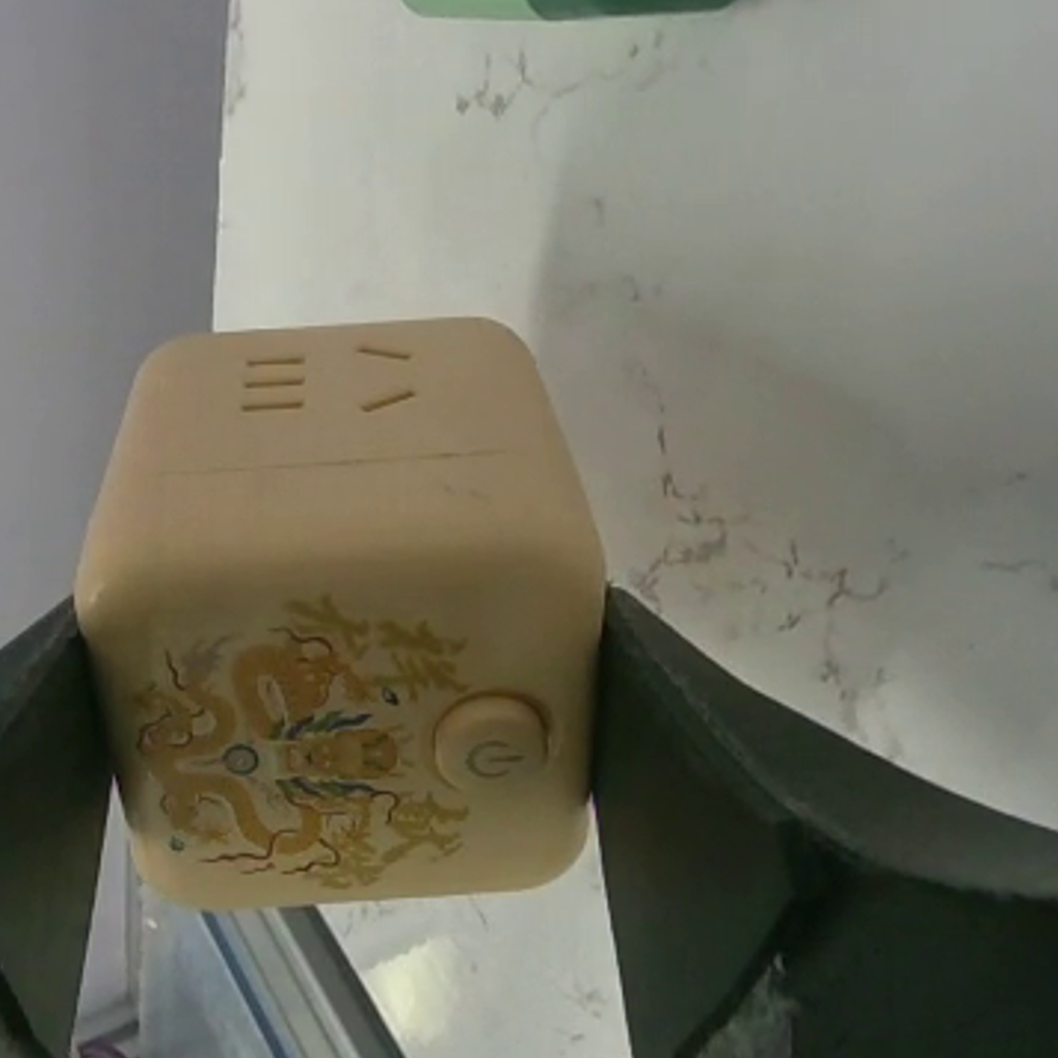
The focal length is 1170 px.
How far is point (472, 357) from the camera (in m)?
0.151
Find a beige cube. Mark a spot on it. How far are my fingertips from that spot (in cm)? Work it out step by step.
Where the fingertips would meet: at (353, 621), depth ≈ 14.9 cm
Beige cube: at (339, 591), depth ≈ 11.7 cm
Forward = object depth - fingertip depth = 11.7 - 14.9 = -3.2 cm
Right of the fingertips ≈ -0.1 cm
Down from the fingertips ≈ -0.7 cm
Straight-line distance = √(forward² + right² + down²) = √((-3.2)² + (-0.1)² + (-0.7)²) = 3.3 cm
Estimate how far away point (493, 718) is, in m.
0.122
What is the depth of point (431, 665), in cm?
12.1
